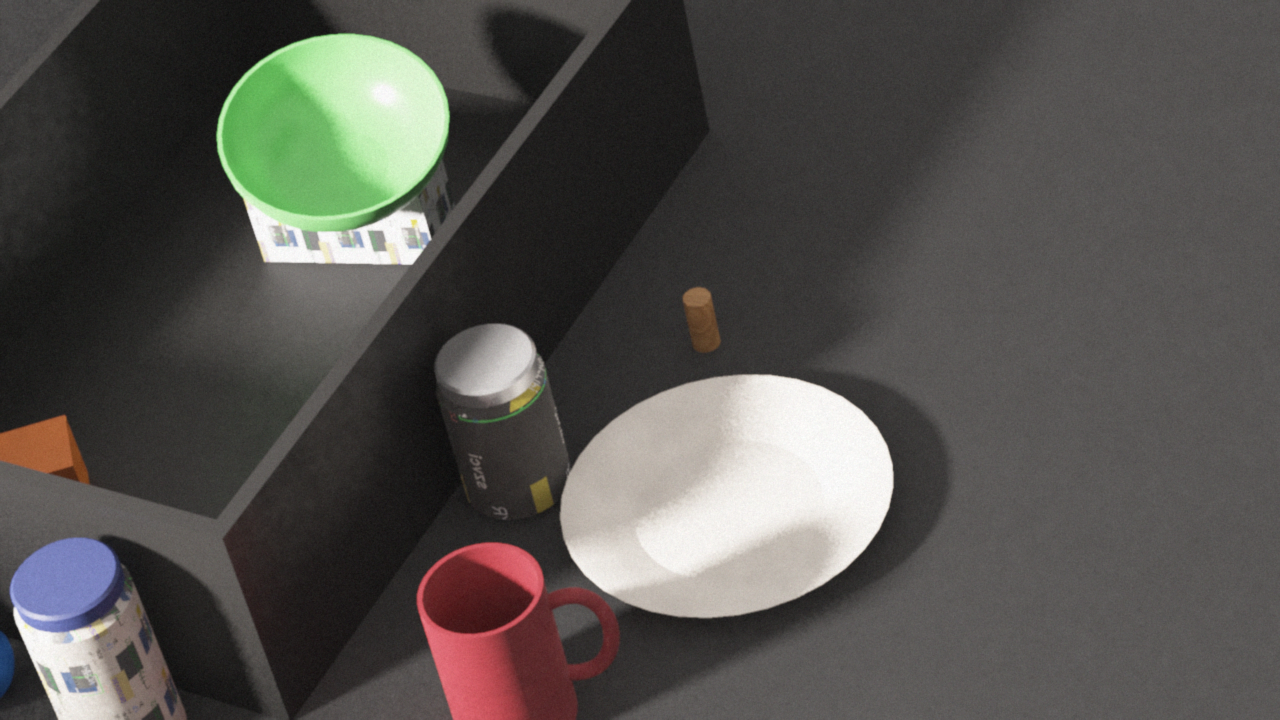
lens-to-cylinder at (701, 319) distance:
2.3 m
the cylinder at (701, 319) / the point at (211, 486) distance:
0.4 m
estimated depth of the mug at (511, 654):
2.0 m
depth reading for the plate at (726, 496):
2.2 m
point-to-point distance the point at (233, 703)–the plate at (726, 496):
0.3 m
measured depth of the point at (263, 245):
2.4 m
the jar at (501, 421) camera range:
2.1 m
